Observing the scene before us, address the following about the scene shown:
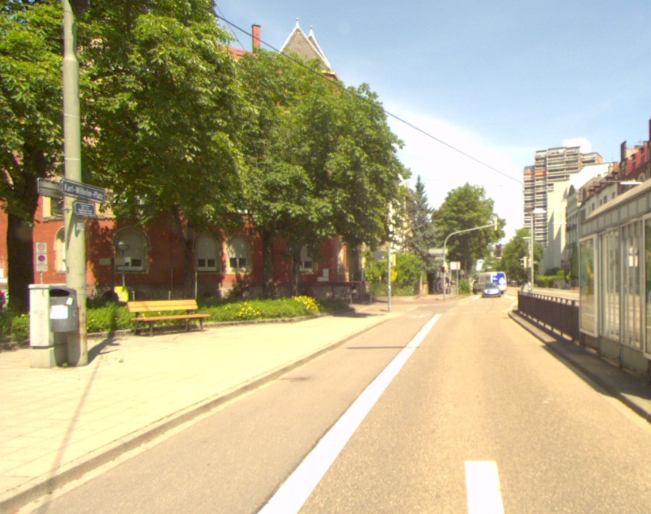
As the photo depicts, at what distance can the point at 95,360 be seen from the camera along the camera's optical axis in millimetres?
11347

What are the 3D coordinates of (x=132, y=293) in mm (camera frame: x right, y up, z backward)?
(-10734, -2255, -35401)

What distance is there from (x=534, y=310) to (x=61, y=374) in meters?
13.3

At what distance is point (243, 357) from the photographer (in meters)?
11.6

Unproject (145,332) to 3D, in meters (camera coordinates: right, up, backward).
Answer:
(-4.29, -1.95, -14.97)

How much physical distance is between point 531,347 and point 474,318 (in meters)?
10.3

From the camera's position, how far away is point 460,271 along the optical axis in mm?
60904

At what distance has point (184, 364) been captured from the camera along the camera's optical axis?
1093 cm

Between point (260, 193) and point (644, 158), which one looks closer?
point (260, 193)

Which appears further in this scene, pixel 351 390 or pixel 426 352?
pixel 426 352

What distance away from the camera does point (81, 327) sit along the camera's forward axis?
9888 mm

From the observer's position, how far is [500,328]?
674 inches

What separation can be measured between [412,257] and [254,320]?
34878 millimetres

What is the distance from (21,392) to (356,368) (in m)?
5.05

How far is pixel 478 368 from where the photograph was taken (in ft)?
31.0

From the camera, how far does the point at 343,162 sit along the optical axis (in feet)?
69.0

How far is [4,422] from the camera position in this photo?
22.7ft

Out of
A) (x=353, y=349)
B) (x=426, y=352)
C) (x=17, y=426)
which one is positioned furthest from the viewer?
(x=353, y=349)

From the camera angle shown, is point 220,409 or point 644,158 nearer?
point 220,409

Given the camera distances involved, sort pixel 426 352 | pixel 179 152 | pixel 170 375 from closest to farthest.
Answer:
pixel 170 375
pixel 426 352
pixel 179 152

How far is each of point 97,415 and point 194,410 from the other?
106 cm

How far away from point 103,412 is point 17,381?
9.24 ft

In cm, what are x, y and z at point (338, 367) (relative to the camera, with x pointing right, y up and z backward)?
(36, -217, -1059)
